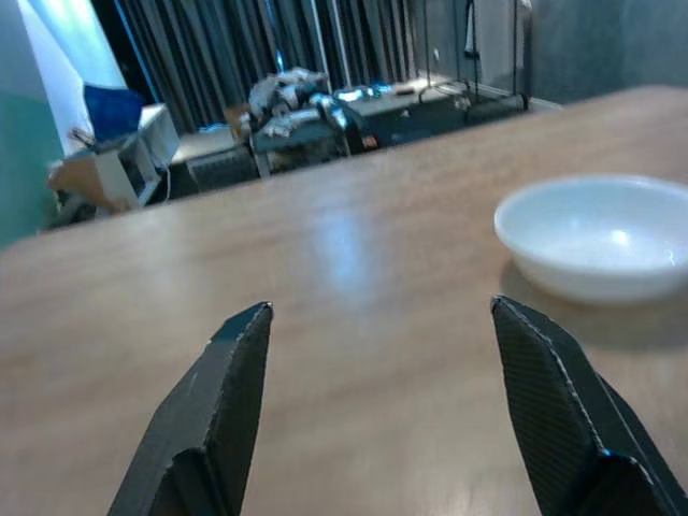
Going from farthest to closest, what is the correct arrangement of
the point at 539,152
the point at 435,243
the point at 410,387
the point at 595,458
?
the point at 539,152 → the point at 435,243 → the point at 410,387 → the point at 595,458

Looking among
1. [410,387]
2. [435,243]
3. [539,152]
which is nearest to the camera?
[410,387]

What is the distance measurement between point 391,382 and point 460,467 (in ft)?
0.215

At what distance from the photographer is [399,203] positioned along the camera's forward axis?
1.609 feet

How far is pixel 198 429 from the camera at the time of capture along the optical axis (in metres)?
0.067

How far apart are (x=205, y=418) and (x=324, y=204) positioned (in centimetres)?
47.1

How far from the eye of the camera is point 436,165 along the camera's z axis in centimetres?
58.3

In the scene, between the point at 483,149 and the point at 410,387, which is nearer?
the point at 410,387

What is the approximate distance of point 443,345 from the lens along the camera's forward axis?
0.276m

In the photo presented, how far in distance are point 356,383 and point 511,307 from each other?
0.581 feet

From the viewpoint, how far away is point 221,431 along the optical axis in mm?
70

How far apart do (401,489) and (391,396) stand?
57 mm

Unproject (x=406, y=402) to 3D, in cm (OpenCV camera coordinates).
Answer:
(3.2, 8.0, 24.1)

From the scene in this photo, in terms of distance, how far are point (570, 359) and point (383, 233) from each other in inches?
14.02

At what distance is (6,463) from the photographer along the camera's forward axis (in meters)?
0.259

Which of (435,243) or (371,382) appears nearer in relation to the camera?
(371,382)

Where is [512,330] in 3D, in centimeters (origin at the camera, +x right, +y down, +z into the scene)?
(3.6, 1.6, 9.7)

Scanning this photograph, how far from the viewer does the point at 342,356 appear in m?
0.286

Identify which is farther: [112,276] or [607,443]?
[112,276]

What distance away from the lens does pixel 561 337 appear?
0.084 metres

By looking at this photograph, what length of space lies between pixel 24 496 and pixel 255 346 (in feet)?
0.779

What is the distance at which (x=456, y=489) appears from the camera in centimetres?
19.3

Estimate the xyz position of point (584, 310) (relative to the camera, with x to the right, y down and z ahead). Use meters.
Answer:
(0.151, 0.034, 0.281)
